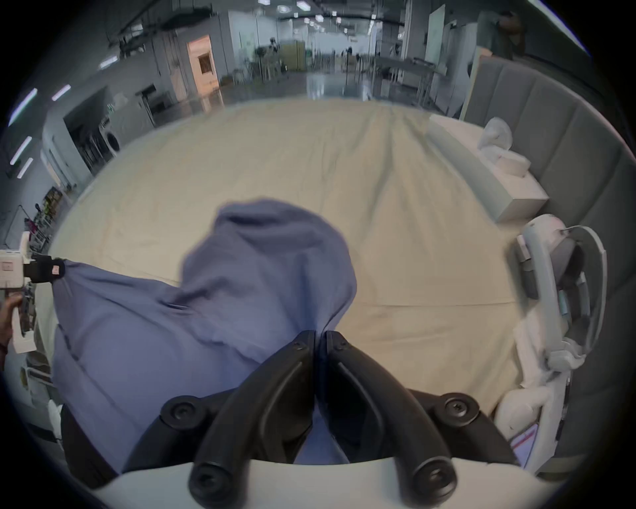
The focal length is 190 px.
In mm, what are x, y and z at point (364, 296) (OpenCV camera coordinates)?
(43, 38, 168)

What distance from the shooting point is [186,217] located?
0.745 feet

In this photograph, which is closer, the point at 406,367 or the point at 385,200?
the point at 406,367

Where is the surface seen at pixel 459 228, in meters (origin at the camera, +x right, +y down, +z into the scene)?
(0.189, -0.035, 0.206)

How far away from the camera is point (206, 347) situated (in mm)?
137

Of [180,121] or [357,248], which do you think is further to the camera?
[180,121]

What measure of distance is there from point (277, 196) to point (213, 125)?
47.5 cm

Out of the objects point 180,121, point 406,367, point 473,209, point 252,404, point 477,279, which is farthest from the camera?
point 180,121

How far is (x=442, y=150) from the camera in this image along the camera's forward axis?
0.293 meters

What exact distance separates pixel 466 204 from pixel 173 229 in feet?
1.450

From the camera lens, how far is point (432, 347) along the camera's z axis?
0.456 ft

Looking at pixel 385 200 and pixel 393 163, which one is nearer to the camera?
pixel 385 200

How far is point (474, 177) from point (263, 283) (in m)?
0.365

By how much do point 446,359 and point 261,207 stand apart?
24.7 centimetres

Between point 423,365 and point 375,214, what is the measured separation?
17.1 cm

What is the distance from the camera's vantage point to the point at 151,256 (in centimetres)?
19.4

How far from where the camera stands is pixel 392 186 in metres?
0.245

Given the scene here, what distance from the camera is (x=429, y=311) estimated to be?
0.156 m

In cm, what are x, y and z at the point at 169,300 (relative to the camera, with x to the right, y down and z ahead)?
(-15.8, 4.8, 15.7)

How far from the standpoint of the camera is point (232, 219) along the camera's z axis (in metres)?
0.202

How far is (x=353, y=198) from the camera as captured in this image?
0.231 m

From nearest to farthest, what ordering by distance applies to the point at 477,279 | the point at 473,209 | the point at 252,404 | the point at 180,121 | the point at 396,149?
the point at 252,404
the point at 477,279
the point at 473,209
the point at 396,149
the point at 180,121

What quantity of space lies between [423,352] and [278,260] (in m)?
0.159
